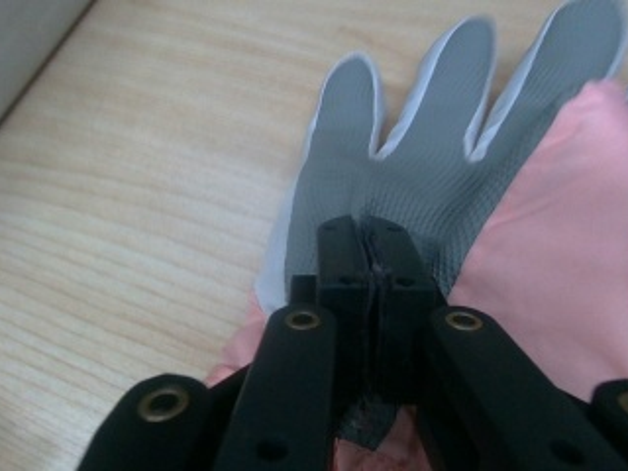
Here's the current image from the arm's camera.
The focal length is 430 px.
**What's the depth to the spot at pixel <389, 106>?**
approx. 6.6 in

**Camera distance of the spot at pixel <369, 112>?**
approx. 6.0 in

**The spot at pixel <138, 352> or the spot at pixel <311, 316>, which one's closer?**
the spot at pixel <311, 316>

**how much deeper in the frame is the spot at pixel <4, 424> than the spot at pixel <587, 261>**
approx. 1.6 in

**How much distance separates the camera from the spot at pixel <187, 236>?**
approx. 6.1 in

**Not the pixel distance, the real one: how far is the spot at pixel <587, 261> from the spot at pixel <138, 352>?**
approx. 5.2 in

